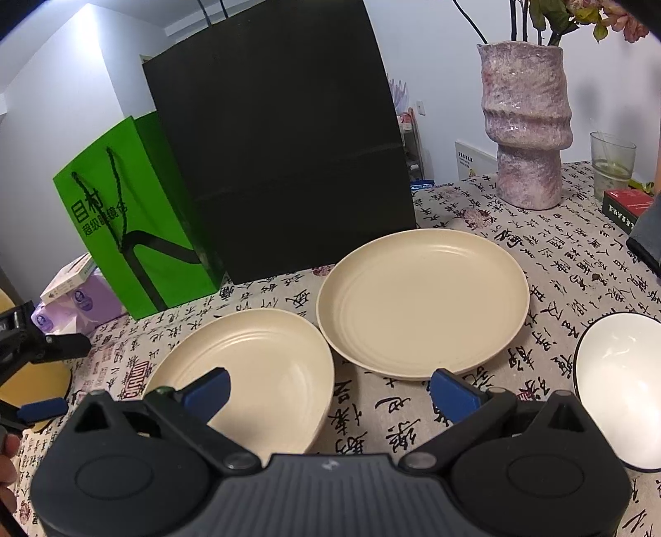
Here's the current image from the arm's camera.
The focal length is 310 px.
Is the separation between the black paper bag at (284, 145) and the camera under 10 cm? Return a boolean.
false
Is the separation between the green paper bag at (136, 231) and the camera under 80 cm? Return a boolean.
true
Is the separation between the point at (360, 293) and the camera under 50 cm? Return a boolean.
true
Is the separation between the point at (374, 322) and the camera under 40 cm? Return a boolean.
true
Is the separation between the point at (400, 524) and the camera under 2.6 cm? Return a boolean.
false
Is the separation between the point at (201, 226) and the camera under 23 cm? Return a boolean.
false
